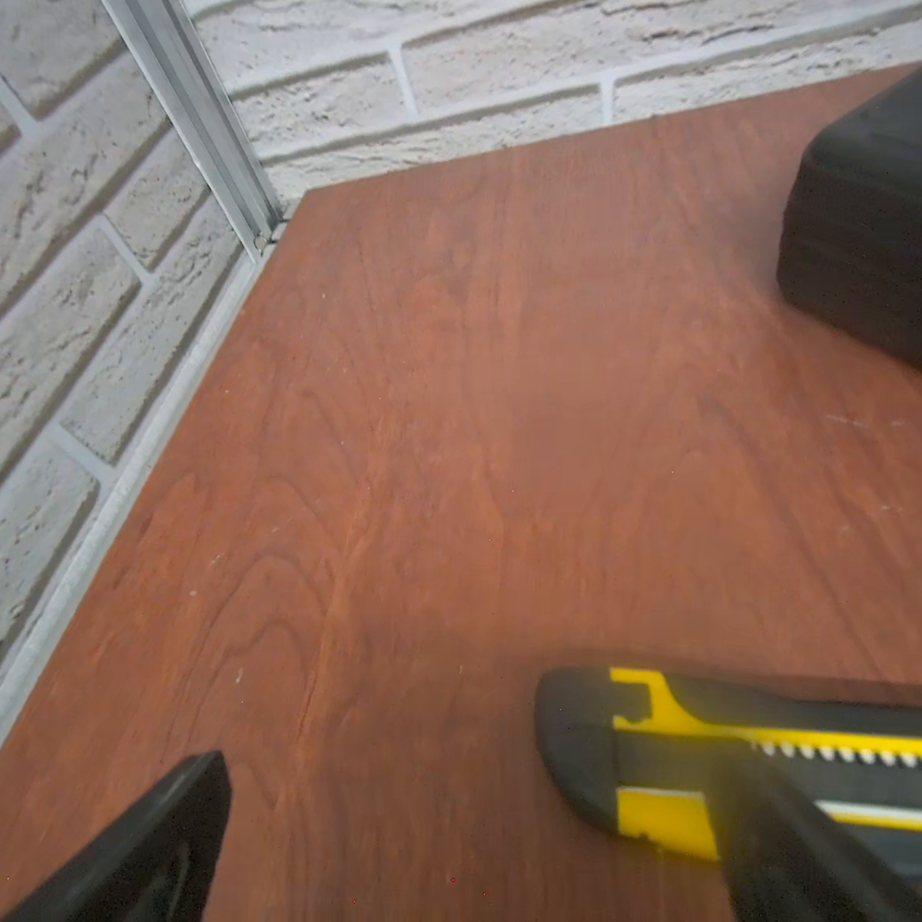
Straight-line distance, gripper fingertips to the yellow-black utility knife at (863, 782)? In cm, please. 9.6 centimeters
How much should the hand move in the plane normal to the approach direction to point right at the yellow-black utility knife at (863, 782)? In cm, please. right 9.1 centimeters, down 2.7 centimeters
